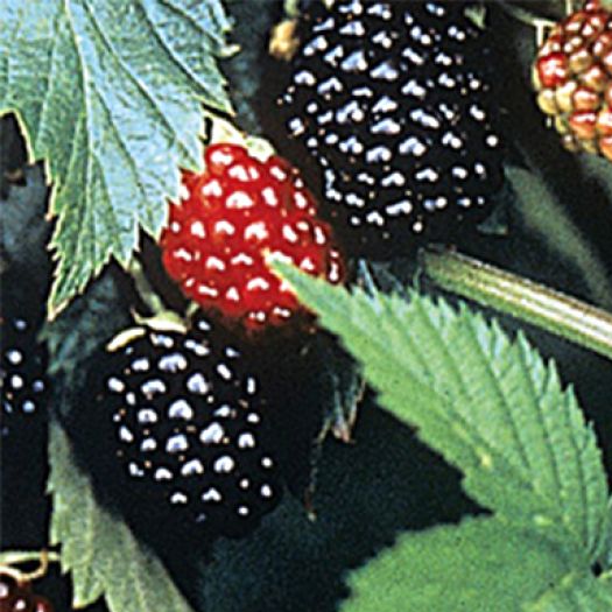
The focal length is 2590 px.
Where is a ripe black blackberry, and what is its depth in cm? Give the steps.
Location: (187, 431)
Endpoints: (147, 331), (224, 534)
Span in the image = √((224 − 147)² + (534 − 331)²) = 217 px
Real span ≈ 2.4 cm
Distance from the camera = focal length × real span ÷ span in the image = 2590 × 2.4 ÷ 217 = 28.6 cm
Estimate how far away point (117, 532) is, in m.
0.294
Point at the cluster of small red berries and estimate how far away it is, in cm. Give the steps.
Location: (246, 236)
Endpoints: (211, 147), (279, 324)
Span in the image = √((279 − 211)² + (324 − 147)²) = 190 px
Real span ≈ 2.1 cm
Distance from the camera = focal length × real span ÷ span in the image = 2590 × 2.1 ÷ 190 = 28.6 cm
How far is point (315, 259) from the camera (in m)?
0.286
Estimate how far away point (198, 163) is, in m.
0.281
